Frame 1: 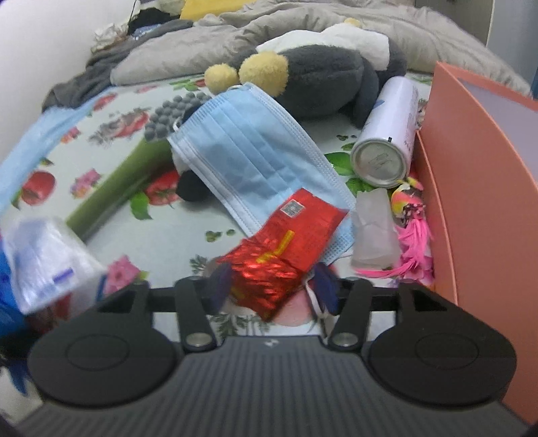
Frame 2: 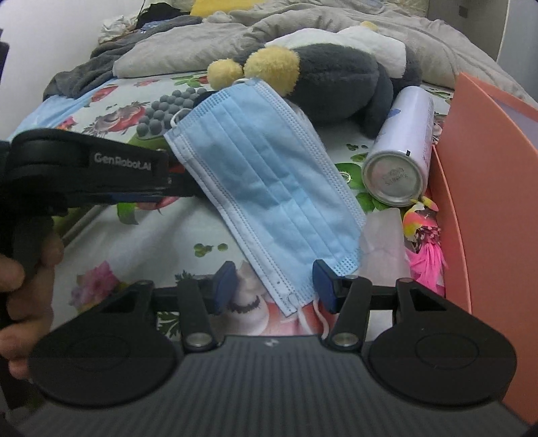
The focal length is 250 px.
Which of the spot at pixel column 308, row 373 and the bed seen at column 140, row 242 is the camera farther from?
My answer is the bed seen at column 140, row 242.

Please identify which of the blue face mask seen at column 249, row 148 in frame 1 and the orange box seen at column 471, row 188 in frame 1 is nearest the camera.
The orange box is nearer.

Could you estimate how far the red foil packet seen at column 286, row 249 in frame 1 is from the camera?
That's 17.4 centimeters.

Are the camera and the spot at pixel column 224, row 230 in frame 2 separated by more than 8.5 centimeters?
yep

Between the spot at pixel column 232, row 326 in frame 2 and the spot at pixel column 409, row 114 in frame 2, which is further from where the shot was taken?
The spot at pixel column 409, row 114 in frame 2 is further away.

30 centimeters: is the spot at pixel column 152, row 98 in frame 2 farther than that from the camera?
yep

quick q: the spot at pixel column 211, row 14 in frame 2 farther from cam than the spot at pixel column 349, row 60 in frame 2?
yep

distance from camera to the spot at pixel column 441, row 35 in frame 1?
Looks like 50.4 centimeters.

